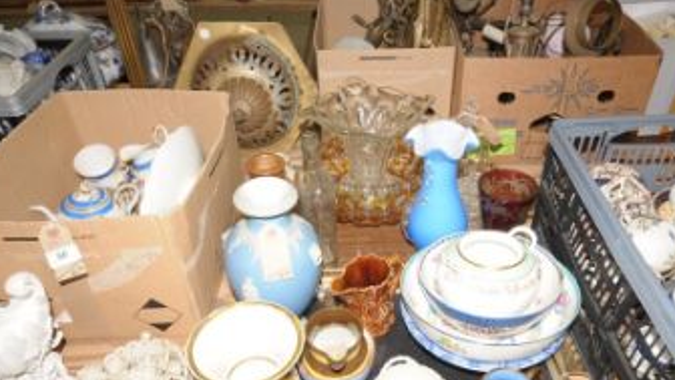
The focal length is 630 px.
<question>The blue and white serving dish at (477, 340) is how far from the camera? Tell me briefly.</question>
<answer>It's about 84.7 centimeters away.</answer>
<question>Which is farther from the spot the photo was taken from, the pale blue vase at (272, 248) or the glassware on shelf at (370, 149)? Tell me briefly.</question>
<answer>The glassware on shelf is more distant.</answer>
<question>Depth reading at the point at (613, 91)? Tell me briefly.</question>
<answer>It's roughly 125.2 centimeters from the lens.</answer>
<question>Guess how far the point at (348, 163) is from the lens. Tell me briefly.</question>
<answer>It's about 116.4 centimeters away.</answer>
